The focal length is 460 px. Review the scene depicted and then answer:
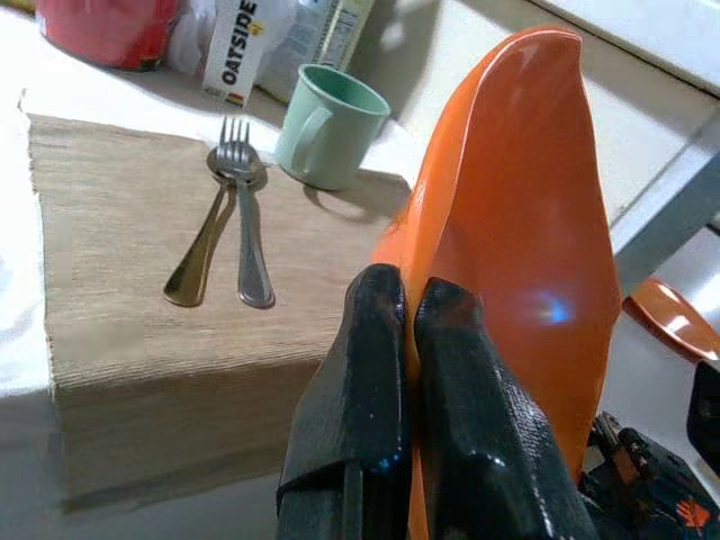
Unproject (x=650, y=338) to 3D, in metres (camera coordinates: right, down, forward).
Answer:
(0.452, 0.107, 0.715)

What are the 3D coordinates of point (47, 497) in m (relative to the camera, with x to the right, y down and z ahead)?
(-0.179, 0.129, 0.259)

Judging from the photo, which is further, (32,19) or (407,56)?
(407,56)

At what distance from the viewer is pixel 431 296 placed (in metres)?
0.085

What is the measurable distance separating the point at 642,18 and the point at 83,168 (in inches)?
14.81

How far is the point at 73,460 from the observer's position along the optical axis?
0.755 ft

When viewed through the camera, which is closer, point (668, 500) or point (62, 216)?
point (668, 500)

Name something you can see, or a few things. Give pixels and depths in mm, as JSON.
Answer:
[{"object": "mint-green mug", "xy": [327, 140], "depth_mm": 371}, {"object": "burlap placemat", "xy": [147, 282], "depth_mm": 243}]

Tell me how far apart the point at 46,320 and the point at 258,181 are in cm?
19.9

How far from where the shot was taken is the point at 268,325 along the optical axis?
0.258m

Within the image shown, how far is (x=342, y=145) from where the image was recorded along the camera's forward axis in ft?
1.241

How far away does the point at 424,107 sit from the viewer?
51.5cm

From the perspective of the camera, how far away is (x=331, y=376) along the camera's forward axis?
2.61 inches

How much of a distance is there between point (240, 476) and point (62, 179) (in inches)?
9.64

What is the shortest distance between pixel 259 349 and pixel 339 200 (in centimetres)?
19.6

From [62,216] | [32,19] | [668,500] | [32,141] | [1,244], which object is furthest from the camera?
[32,19]

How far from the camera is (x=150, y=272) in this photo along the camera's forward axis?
24.8 centimetres

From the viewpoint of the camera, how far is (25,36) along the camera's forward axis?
0.390 m
